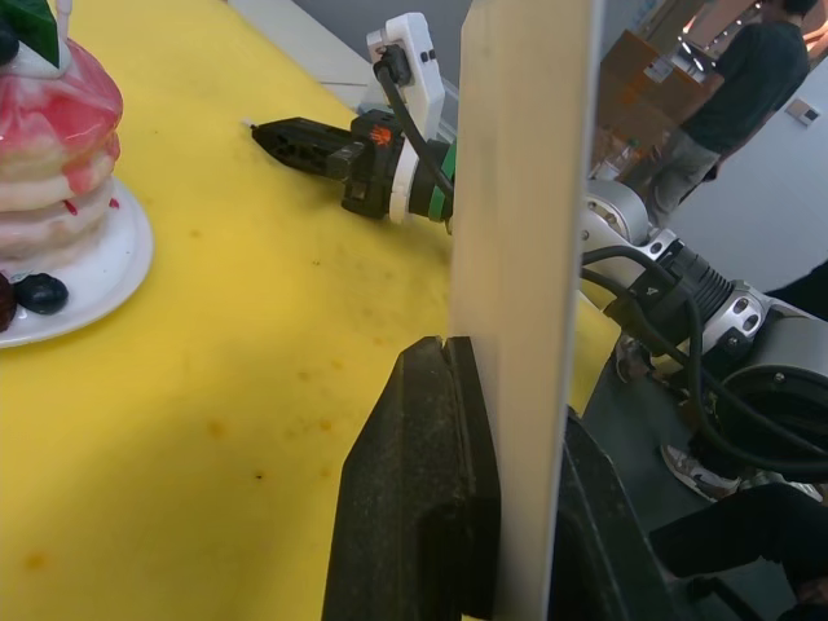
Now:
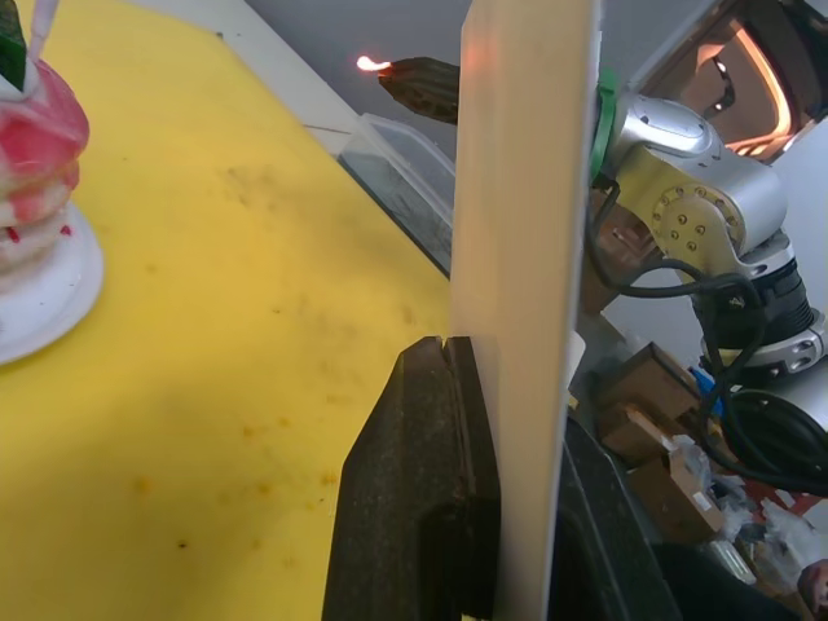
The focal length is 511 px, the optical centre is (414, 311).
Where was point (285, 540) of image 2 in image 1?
hidden
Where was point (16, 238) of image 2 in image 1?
[73, 210]
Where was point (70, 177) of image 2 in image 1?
[112, 148]
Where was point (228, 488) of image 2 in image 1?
[293, 426]
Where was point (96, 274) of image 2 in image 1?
[147, 242]
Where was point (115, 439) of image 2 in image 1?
[186, 388]
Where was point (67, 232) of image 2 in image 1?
[115, 204]
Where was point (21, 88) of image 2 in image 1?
[57, 65]
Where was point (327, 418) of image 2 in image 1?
[377, 359]
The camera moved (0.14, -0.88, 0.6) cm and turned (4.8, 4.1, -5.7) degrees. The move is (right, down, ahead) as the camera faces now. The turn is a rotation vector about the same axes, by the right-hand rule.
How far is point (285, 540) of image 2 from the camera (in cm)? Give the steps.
In image 1: hidden, so can't triangulate
Depth by eye ≈ 18.2 cm
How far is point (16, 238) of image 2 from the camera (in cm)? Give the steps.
In image 1: (73, 210)
Lens distortion: small
Corrected for the turn = (73, 210) rotated by (-4.8, -4.1, 5.7) degrees = (34, 214)
Disparity in y = 214 − 238 = -24 px
Pixels from centre = 214 − 311 = -97 px
Depth = (focal length × move down − pixels from centre × move ahead) ÷ disparity = (511 × (-0.88) − (-97) × 0.6) ÷ (-24) = (-449.68 − (-58.2)) ÷ (-24) = -391.48 ÷ (-24) = 16.3 cm
